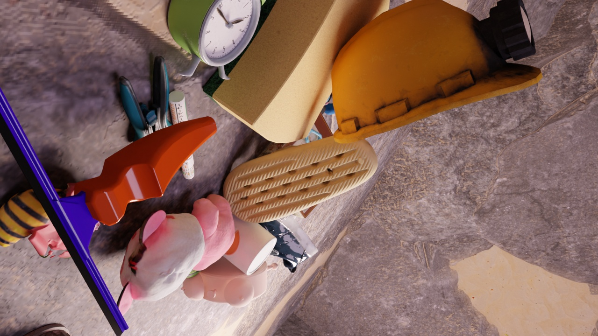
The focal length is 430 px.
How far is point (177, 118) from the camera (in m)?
0.482
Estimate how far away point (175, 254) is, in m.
0.537
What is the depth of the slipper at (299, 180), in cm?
67.0
